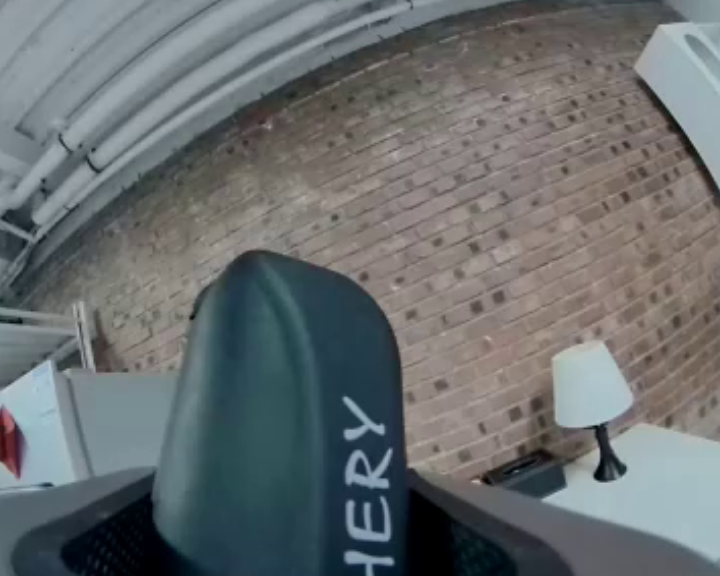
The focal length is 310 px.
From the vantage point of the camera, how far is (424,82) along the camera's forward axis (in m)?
1.215

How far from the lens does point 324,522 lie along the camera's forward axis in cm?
5.7

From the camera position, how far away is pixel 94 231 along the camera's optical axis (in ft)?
4.223

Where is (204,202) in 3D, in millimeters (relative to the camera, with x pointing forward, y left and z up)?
(1210, 663, 392)

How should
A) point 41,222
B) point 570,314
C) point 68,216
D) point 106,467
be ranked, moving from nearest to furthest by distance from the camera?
point 106,467 → point 570,314 → point 41,222 → point 68,216

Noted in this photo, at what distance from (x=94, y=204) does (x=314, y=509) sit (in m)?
2.023

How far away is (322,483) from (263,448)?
1.6cm

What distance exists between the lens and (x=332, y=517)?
0.059 meters

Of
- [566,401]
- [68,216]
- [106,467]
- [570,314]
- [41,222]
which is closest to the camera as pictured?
[106,467]

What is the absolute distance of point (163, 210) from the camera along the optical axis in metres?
1.235

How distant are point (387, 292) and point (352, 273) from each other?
0.439 feet

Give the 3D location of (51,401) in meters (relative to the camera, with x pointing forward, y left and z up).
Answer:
(0.419, 0.654, -0.236)

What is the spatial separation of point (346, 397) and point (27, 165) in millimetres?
2062

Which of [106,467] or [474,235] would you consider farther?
[474,235]

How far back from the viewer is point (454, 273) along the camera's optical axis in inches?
40.27

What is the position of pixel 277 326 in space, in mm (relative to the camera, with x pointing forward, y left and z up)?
(79, 22, -10)

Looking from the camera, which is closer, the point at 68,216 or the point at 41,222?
the point at 41,222

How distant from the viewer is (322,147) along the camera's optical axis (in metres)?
1.193

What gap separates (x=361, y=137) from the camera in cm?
118.3

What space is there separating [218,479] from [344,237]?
1058 mm

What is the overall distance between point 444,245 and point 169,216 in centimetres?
117.3

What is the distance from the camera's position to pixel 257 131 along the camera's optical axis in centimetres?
126.2

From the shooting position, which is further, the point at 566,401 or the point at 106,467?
the point at 566,401
